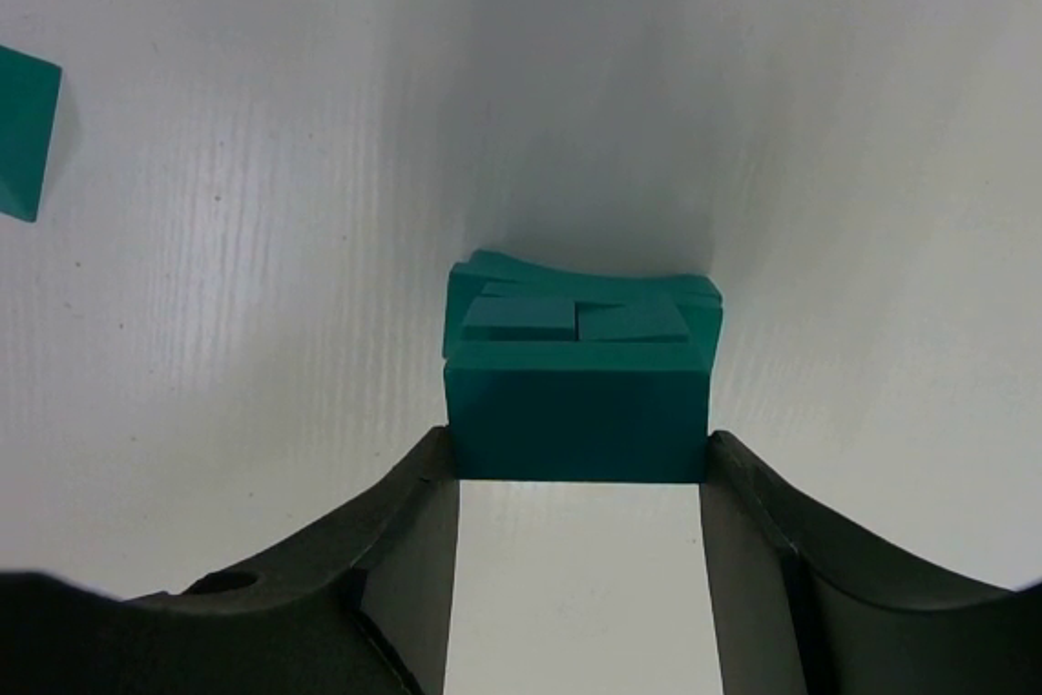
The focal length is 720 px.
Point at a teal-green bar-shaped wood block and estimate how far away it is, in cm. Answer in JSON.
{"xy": [30, 81], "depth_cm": 20.0}
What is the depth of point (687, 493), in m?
0.256
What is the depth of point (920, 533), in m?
0.266
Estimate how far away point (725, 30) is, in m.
0.206
